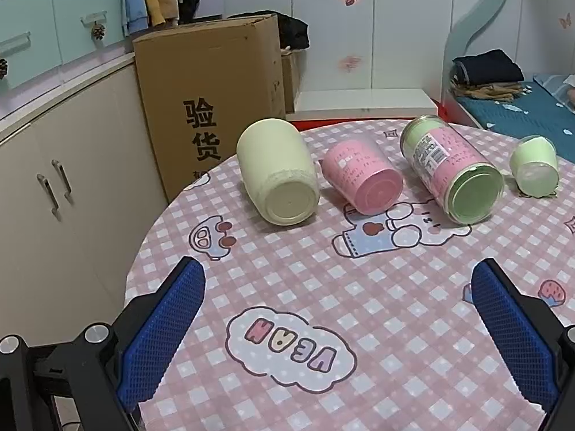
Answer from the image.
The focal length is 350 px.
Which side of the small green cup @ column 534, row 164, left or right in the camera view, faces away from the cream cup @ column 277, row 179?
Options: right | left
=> right
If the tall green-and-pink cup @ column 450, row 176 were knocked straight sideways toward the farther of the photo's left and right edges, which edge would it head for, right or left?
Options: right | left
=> left
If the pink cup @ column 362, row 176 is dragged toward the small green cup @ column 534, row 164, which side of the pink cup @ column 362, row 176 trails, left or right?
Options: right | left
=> left
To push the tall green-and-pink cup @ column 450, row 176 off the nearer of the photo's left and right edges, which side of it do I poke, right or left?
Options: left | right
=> left
